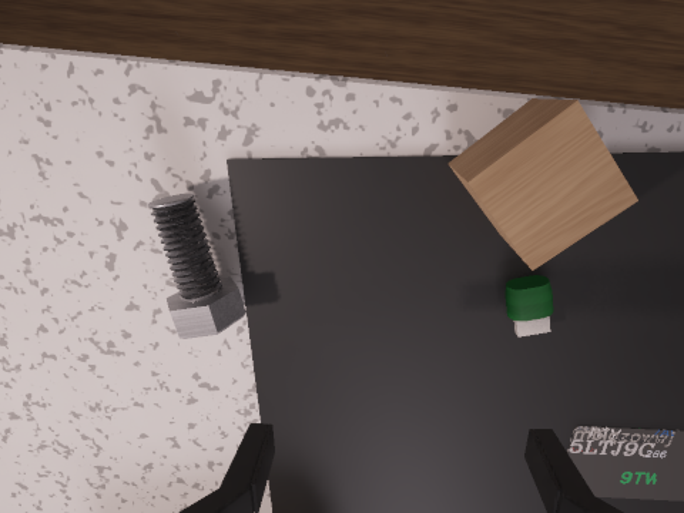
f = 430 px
If I drew a straight line from the spot at [127, 211] to the card near [643, 460], how long would it be?
31.8 cm

Give the range difference of the card near [643, 460] relative to the block near [543, 178].
9.6 cm

Please compute the straight-line distance between the bolt near [194, 271] and the spot at [180, 187].
4.3 cm

How far does the bolt near [194, 271] lie from the point of view of this shot?
19.5 cm

Can you tell how far the plug near [529, 304] is from the camera?
19.9 cm

Quick check: how far is the block near [543, 178] from the plug near [529, 304]?
7.3 cm

Camera-to-spot at [146, 502] range?
28.5 cm

Using depth, how far is the spot at [147, 97] from the spot at [281, 136]?
6.1 cm

